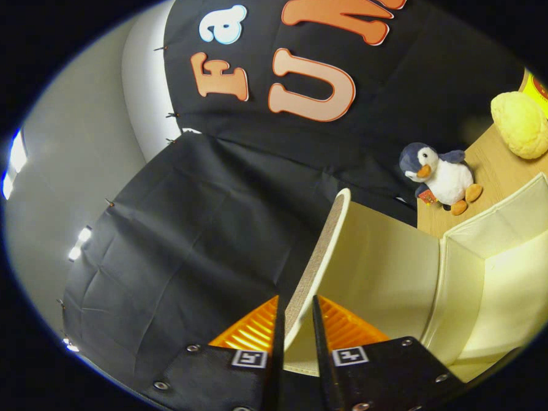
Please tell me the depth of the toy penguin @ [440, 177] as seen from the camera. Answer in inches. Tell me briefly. Somewhere near 13.6 in.
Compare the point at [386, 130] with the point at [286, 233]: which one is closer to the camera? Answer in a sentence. The point at [386, 130] is in front.
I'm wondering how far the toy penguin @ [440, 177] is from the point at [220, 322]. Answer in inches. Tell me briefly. Around 33.3 in.
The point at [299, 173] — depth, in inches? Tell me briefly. About 36.4 in from the camera.
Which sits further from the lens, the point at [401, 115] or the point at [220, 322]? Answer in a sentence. I'd go with the point at [220, 322].
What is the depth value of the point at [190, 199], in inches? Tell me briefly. 33.9 in, roughly.
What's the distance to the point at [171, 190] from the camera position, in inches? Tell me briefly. 34.7 in, roughly.
